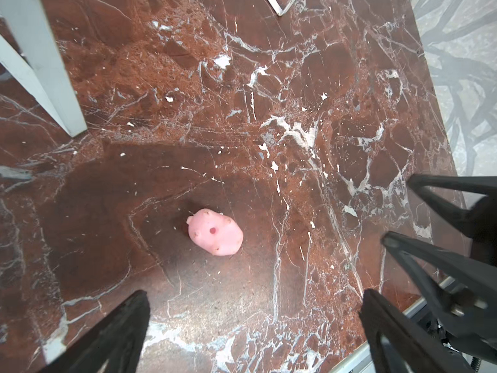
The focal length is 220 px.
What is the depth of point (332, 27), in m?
0.363
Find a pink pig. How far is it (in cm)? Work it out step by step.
Location: (215, 232)
Endpoints: (189, 216), (239, 247)
Apparent span = √((239 − 189)² + (247 − 216)²) = 59 px
Actual span ≈ 4.9 cm
Depth = focal length × actual span / apparent span = 220 × 4.9 / 59 = 18.3 cm
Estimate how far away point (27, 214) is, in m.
0.146
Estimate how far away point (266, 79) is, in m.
0.272
